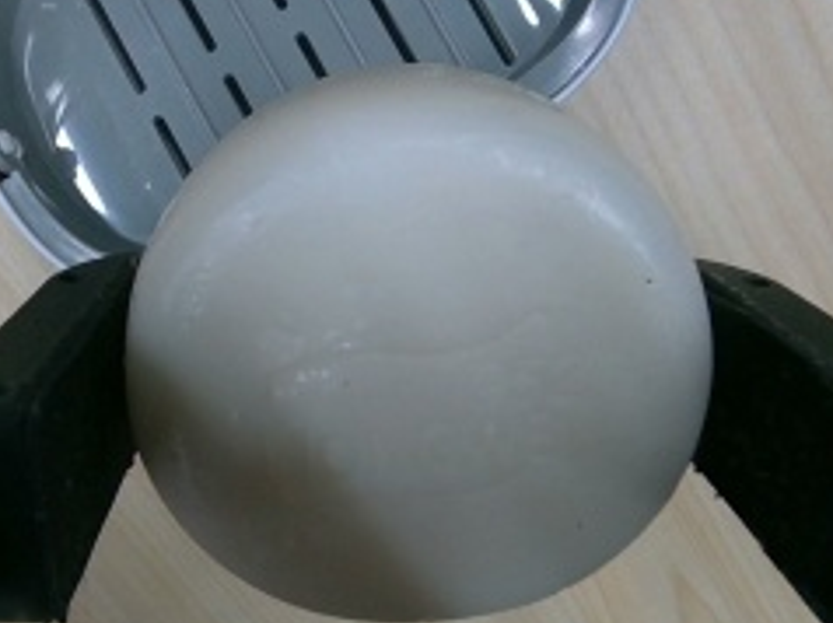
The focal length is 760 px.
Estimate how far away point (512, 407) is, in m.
0.08
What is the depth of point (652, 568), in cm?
22.8
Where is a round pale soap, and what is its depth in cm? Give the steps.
Pixel: (421, 351)
Opposite edges: (131, 343), (708, 343)
Span in pixels = 708 − 131 = 577 px
Physical span ≈ 6.1 cm
Depth = focal length × physical span ÷ span in pixels = 760 × 6.1 ÷ 577 = 8.0 cm
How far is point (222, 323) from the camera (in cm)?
7.7
